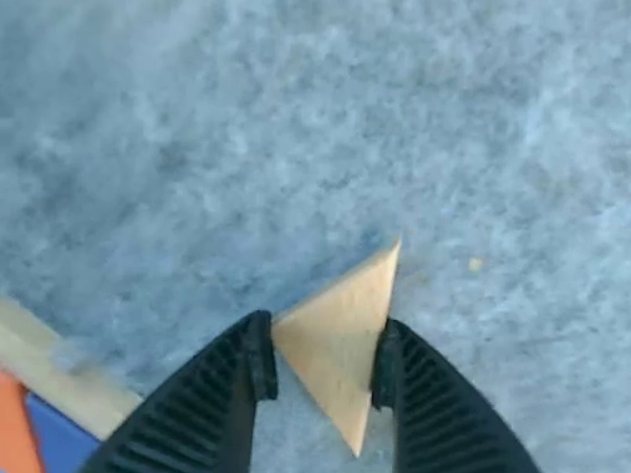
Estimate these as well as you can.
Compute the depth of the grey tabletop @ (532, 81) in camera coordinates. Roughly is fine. It's about 4 in away.
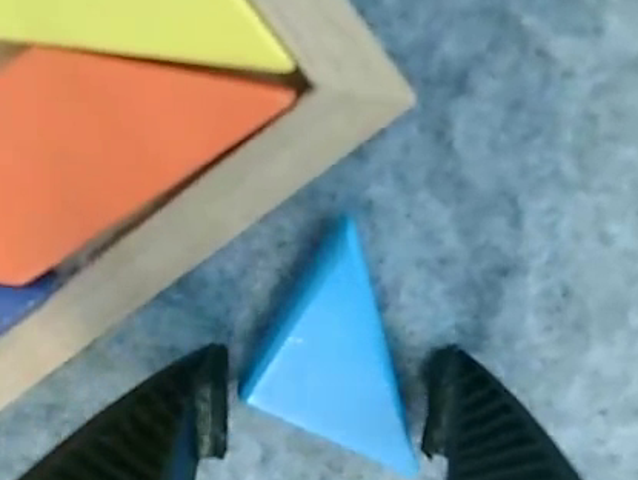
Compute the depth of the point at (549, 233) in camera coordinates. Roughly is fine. It's about 4 in away.
